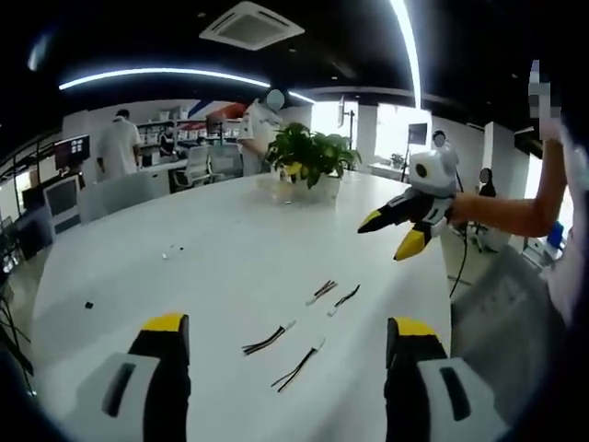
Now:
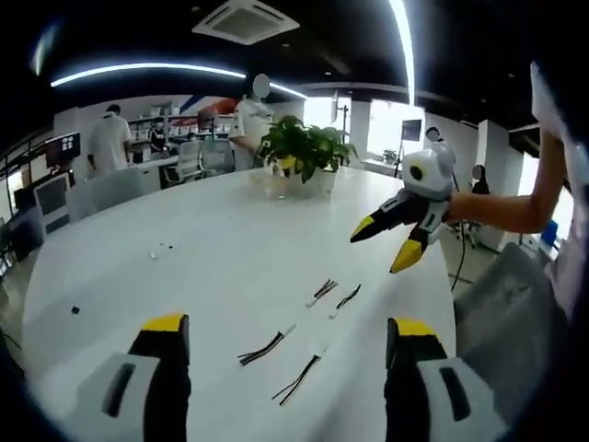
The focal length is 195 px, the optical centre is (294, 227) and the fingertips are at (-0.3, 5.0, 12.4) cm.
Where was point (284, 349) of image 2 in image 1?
[284, 342]
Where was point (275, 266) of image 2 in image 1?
[279, 268]
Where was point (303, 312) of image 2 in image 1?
[302, 310]
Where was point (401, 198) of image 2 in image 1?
[408, 195]
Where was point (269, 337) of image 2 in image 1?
[271, 331]
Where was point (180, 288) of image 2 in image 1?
[188, 287]
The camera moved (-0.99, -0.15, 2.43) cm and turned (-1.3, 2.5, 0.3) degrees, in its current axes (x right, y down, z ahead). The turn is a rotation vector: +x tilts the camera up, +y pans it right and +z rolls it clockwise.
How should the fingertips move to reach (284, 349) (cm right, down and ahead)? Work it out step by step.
Same point in image 1: (284, 342)
Lens distortion: too large to triangulate
Depth ≈ 20.3 cm
Right of the camera ≈ -1.1 cm
Down from the camera ≈ 14.8 cm
Offset = (right, down, depth) - fingertips = (-1.1, 14.8, 20.3) - (-0.3, 5.0, 12.4) = (-0.8, 9.8, 7.9) cm
Between the fingers? no
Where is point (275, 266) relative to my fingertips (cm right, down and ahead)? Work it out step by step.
Same point in image 1: (279, 268)
Lens distortion: small
Without the rotation = (279, 268) rotated by (1.3, -2.5, -0.3) degrees = (271, 264)
Shift in x = 271 - 275 = -4 px, too small to triangulate
Depth ≈ 35.6 cm
Right of the camera = (x - centre x) · depth / focal length = (275 - 294) · 35.6 / 195 = -3.5 cm
Down from the camera = (y - centre y) · depth / focal length = (266 - 227) · 35.6 / 195 = 7.1 cm
Offset = (right, down, depth) - fingertips = (-3.5, 7.1, 35.6) - (-0.3, 5.0, 12.4) = (-3.2, 2.1, 23.2) cm
Between the fingers? no
